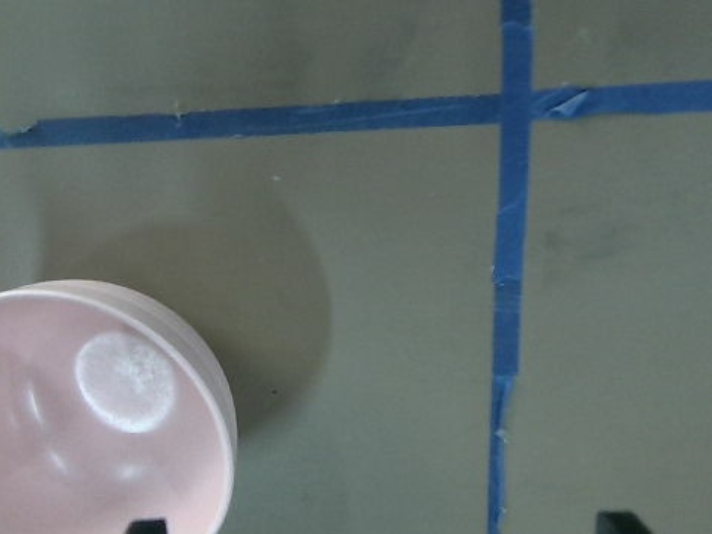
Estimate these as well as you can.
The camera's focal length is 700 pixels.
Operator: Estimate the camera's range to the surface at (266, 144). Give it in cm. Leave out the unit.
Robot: 25.0
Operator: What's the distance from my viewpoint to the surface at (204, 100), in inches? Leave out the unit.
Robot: 9.7
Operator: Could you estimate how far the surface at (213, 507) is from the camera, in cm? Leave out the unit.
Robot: 24.4
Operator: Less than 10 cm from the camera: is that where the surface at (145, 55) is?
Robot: no
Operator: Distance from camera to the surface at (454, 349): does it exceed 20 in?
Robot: no
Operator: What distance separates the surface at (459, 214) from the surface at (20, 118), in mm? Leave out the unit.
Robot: 165
